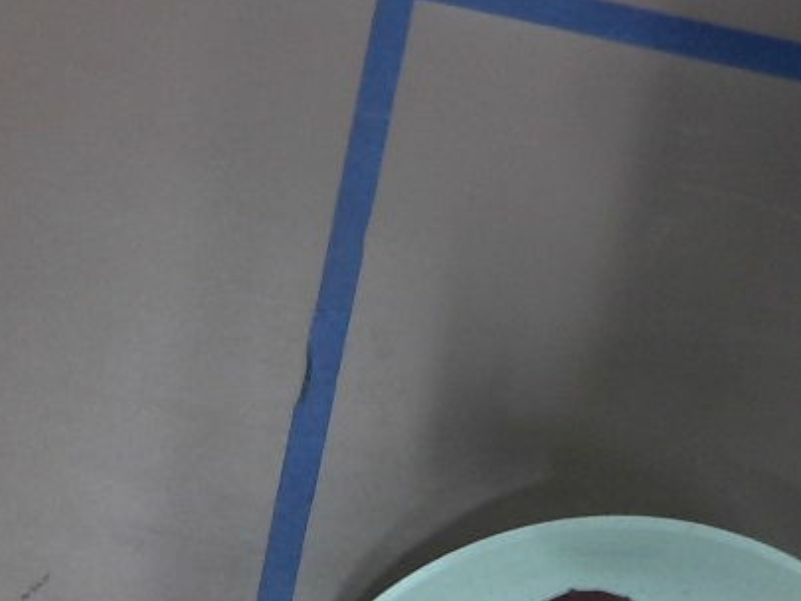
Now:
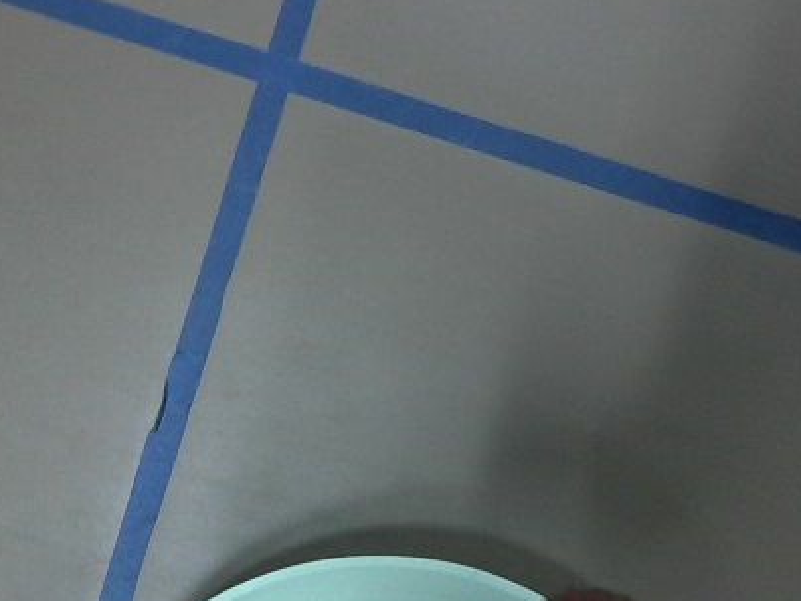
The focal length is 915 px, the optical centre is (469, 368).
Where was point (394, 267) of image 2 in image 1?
[553, 192]
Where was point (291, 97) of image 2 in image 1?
[418, 4]
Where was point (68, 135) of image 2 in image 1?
[167, 74]
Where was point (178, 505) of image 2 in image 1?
[335, 481]
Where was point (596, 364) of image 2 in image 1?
[791, 280]
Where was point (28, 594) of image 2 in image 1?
[179, 594]
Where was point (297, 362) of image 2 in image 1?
[453, 310]
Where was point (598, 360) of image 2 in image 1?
[792, 276]
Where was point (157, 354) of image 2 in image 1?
[294, 316]
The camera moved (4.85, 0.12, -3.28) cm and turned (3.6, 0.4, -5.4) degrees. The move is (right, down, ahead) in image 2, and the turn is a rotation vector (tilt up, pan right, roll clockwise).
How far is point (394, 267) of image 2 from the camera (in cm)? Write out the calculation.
Same point in image 1: (553, 192)
Lens distortion: small
Without the rotation = (553, 192) rotated by (-3.6, -0.4, 5.4) degrees = (559, 259)
Shift in x = 559 - 394 = 165 px
Pixels from centre = 559 - 469 = 90 px
Depth = (focal length · move right - pixels from centre · move ahead) / shift = (915 · 4.85 - 90 · (-3.28)) / 165 = (4437.75 - (-295.2)) / 165 = 4732.95 / 165 = 28.7 cm
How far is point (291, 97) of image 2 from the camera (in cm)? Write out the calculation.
Same point in image 1: (418, 4)
Lens distortion: small
Without the rotation = (418, 4) rotated by (-3.6, -0.4, 5.4) degrees = (444, 66)
Shift in x = 444 - 291 = 153 px
Pixels from centre = 444 - 469 = -25 px
Depth = (focal length · move right - pixels from centre · move ahead) / shift = (915 · 4.85 - (-25) · (-3.28)) / 153 = (4437.75 - 82) / 153 = 4355.75 / 153 = 28.5 cm
